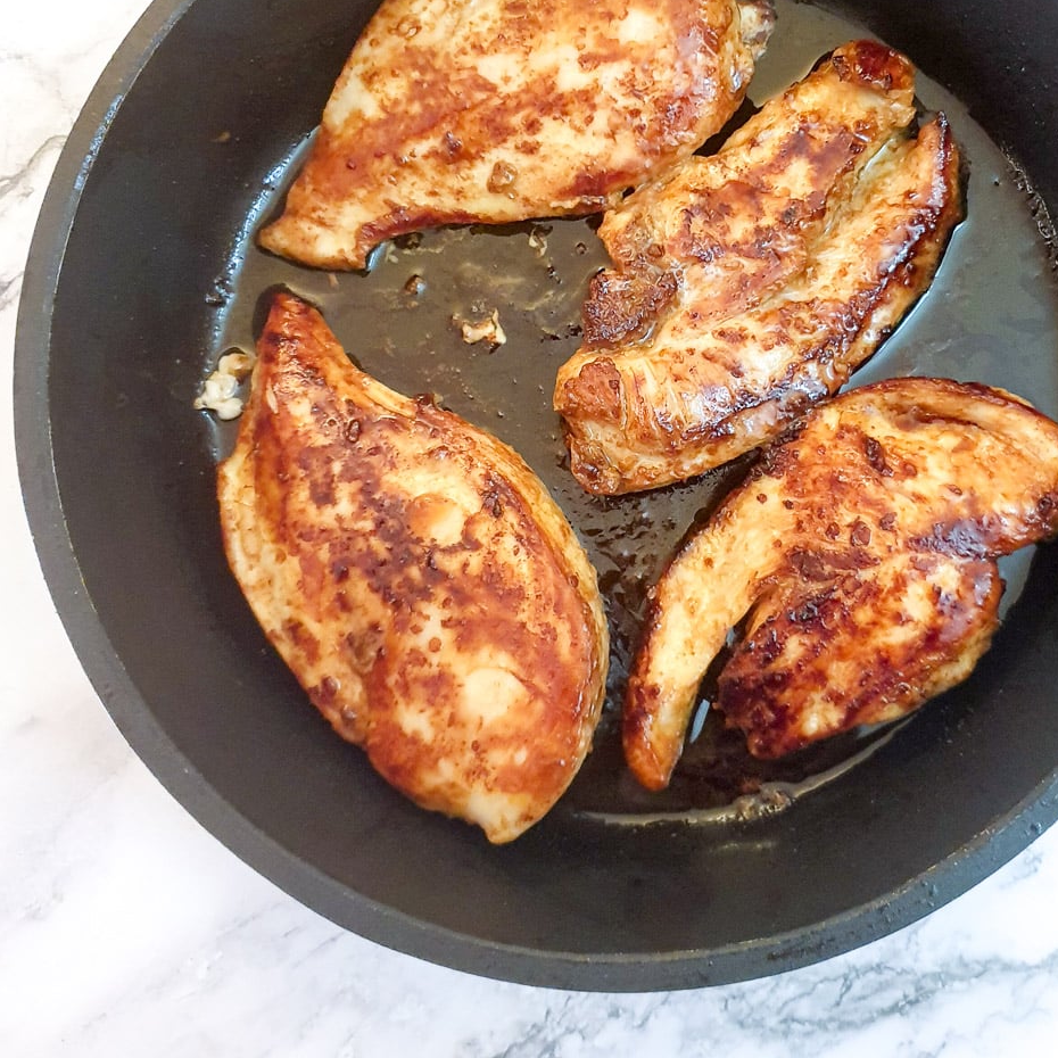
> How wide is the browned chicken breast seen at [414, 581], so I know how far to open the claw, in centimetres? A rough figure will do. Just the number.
8
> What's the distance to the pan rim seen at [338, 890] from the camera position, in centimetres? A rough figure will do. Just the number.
36
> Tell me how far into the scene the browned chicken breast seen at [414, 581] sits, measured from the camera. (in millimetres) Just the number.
395
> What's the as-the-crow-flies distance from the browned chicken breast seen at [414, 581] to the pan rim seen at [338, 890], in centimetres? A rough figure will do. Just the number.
7
